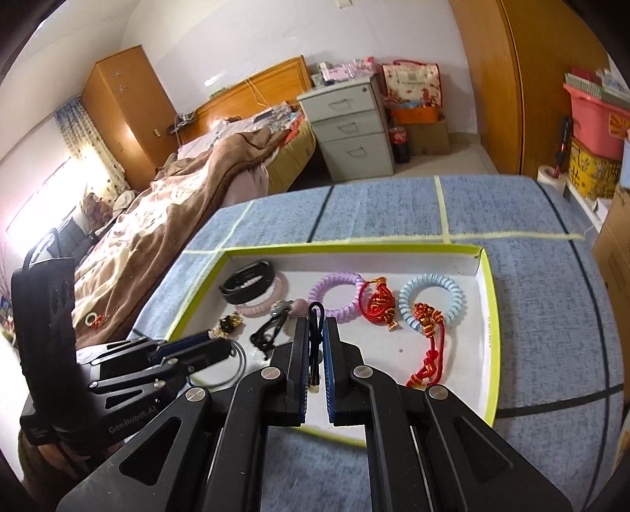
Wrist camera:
Prompt: Can you see whether the light-blue coil at <431, 299> or the surface at <194, 258> is farther from the camera? Format: JSON
Response: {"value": "surface at <194, 258>"}

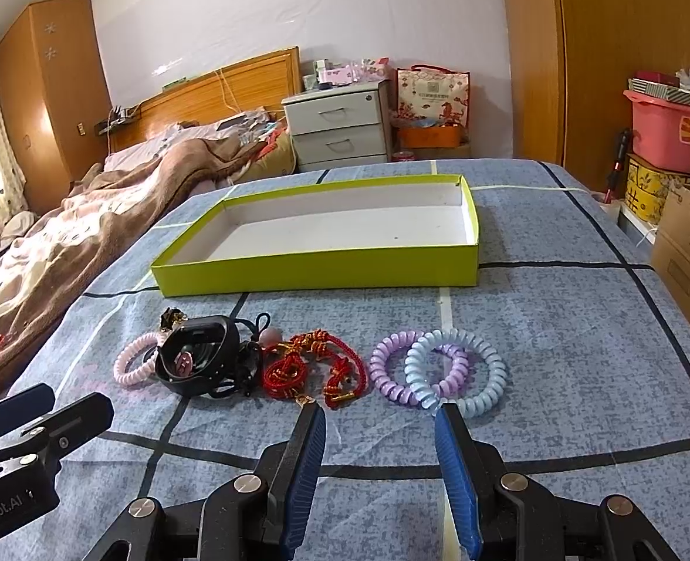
Prompt: Can you see whether the surface at <268, 225> or the lime-green shallow cardboard box at <322, 277> is farther from the camera? Format: JSON
Response: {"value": "surface at <268, 225>"}

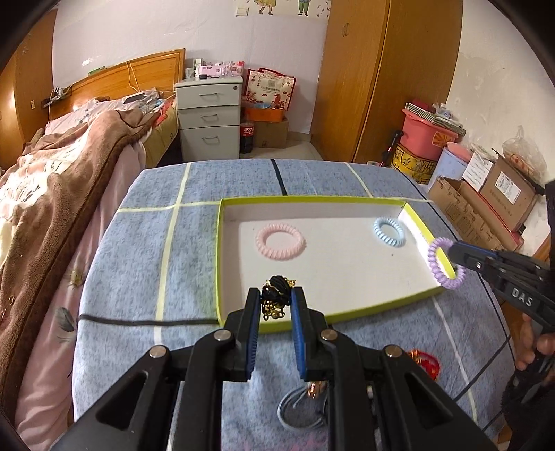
Prompt: Can you see whether the surface at <257, 218> or the surface at <199, 277> is farther from the camera? Format: JSON
Response: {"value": "surface at <257, 218>"}

